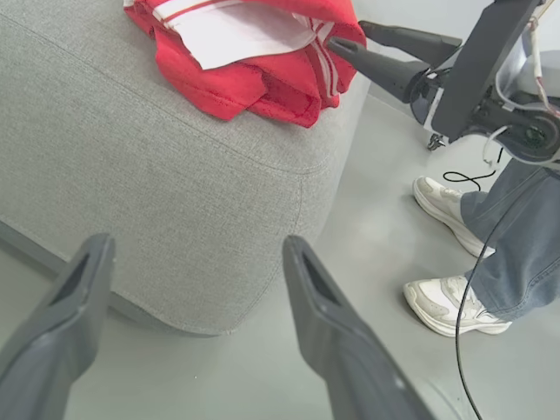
From this vantage point, how far off is pixel column 210, row 383, in inches?
22.0
Depth estimate for pixel column 53, row 34, please. (Unit: inches)
13.7
Give me the depth of pixel column 359, row 160. (Unit: inches)
48.8
Give me the depth of pixel column 368, row 249. (Unit: inches)
36.9
Please compute the straight-line distance between pixel column 224, row 340 and pixel column 53, row 34. (Unit: inches)
18.1
Tell me the distance from the viewpoint to pixel column 427, row 171. (Unit: inches)
55.4
Say the depth of pixel column 224, row 340. (Unit: inches)
24.2
what depth is pixel column 410, row 86 at
(Unit: inches)
12.6
